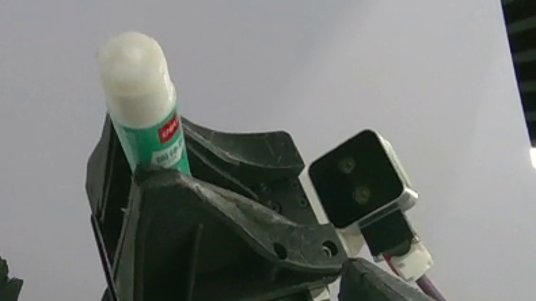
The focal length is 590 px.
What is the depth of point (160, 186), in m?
0.177
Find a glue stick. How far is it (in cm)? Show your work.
Position in the image: (133, 63)
Edge pixels: (110, 114), (175, 98)
Apparent size = sqrt((175 - 110)**2 + (114 - 98)**2) = 67 px
Physical size ~ 1.8 cm
Distance = focal length * physical size / apparent size = 590 * 1.8 / 67 = 15.9 cm
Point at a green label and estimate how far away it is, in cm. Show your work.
Position in the image: (154, 144)
Edge pixels: (126, 155), (183, 141)
Apparent size = sqrt((183 - 126)**2 + (155 - 141)**2) = 59 px
Physical size ~ 1.7 cm
Distance = focal length * physical size / apparent size = 590 * 1.7 / 59 = 17.0 cm
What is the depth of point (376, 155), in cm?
28.6
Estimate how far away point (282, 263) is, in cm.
23.2
